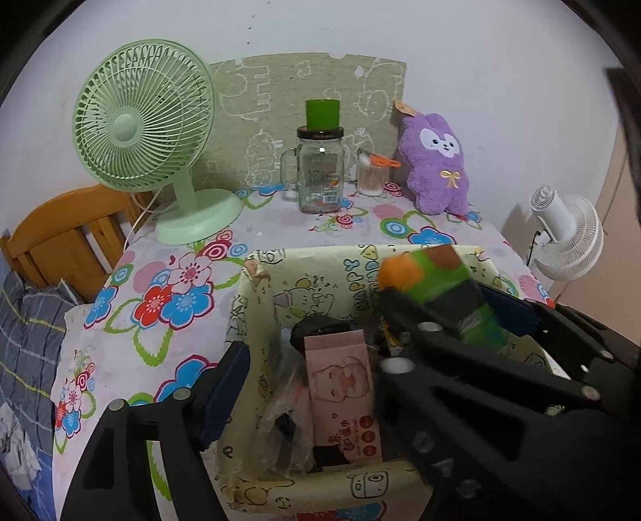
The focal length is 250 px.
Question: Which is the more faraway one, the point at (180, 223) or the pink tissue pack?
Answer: the point at (180, 223)

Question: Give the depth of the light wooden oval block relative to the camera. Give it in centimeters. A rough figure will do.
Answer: not in the image

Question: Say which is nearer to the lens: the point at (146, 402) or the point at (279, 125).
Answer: the point at (146, 402)

